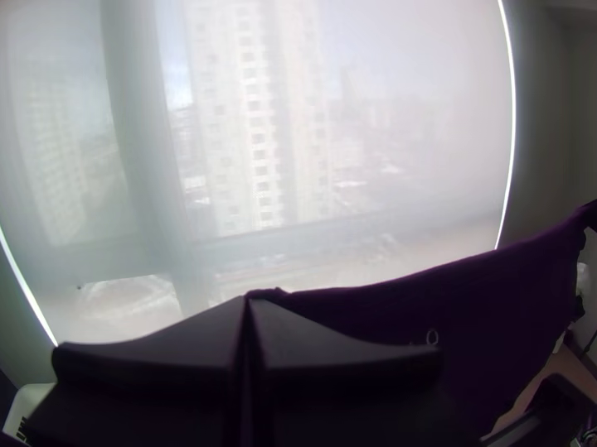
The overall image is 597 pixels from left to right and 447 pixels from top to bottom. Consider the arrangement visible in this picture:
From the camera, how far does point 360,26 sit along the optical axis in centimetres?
63.9

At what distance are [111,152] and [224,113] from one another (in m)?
0.297

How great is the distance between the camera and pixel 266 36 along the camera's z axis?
590mm

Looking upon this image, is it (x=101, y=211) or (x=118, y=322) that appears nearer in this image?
(x=101, y=211)

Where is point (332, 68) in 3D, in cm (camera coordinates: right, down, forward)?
(10.2, -40.0, 66.4)

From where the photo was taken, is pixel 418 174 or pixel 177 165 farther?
pixel 418 174

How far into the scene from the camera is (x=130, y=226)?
25.60 inches

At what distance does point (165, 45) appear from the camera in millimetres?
527

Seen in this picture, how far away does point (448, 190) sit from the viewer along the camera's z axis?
919 millimetres

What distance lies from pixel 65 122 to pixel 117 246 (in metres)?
0.366

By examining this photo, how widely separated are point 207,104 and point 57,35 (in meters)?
0.476

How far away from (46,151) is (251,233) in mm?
613

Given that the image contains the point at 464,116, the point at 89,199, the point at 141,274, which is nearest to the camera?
the point at 89,199

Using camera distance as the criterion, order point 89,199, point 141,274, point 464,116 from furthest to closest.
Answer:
point 464,116
point 141,274
point 89,199

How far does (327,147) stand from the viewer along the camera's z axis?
0.739 meters

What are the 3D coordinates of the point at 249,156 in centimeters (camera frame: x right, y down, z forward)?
(-11.7, -16.6, 69.0)

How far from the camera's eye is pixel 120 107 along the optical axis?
545 millimetres

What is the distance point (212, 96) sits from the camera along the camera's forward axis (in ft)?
1.997

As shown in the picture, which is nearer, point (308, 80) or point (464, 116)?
point (308, 80)

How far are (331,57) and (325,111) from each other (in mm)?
149

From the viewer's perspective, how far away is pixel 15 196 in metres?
0.502

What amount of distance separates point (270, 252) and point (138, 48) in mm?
653

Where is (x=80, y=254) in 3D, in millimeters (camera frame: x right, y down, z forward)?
(-601, 87, 623)
